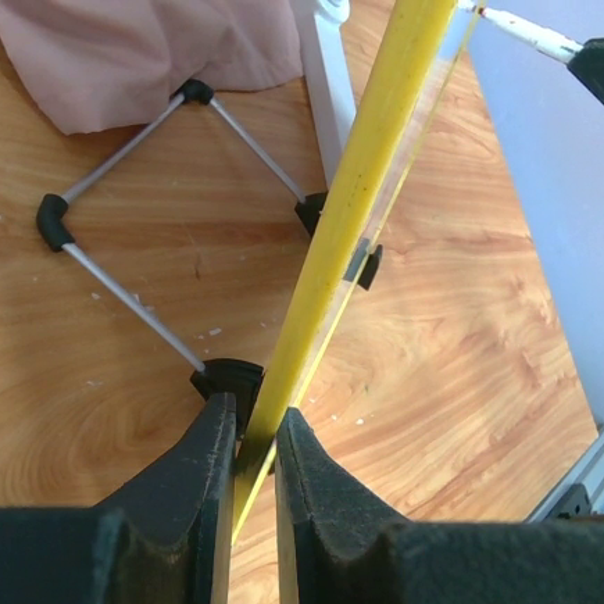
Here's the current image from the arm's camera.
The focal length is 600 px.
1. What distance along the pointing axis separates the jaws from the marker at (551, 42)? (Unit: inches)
The marker at (551, 42) is 7.9 inches ahead.
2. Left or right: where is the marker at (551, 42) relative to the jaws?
I'd say right.
